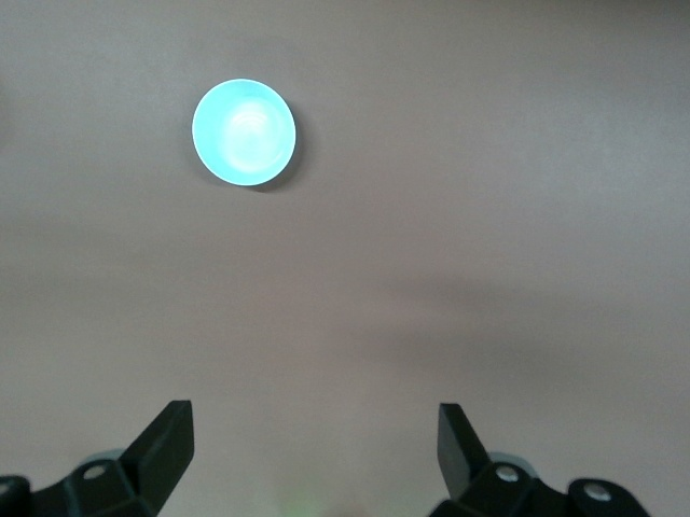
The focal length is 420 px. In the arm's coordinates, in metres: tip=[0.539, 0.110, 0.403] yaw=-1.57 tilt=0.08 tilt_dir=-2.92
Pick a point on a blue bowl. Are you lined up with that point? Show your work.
Blue bowl: pixel (243, 124)
Where the gripper would land: (331, 247)
Error right in the picture ≈ -0.107 m
Error up in the picture ≈ 0.158 m
Picture right, in the arm's axes = (cos(yaw), sin(yaw)) = (cos(-1.57), sin(-1.57)) = (0.001, -1.000)
Picture up, in the arm's axes = (-sin(yaw), cos(yaw)) = (1.000, 0.001)
Move = error right × picture right + error up × picture up = -0.107 × (0.001, -1.000) + 0.158 × (1.000, 0.001) = (0.158, 0.107) m
Target = tip + move = (0.539, 0.110) + (0.158, 0.107) = (0.697, 0.217) m
Length of the move = √(0.158² + 0.107²) = 0.191 m
Lined up (within 0.02 m)? 0.191 ≥ 0.02, so no
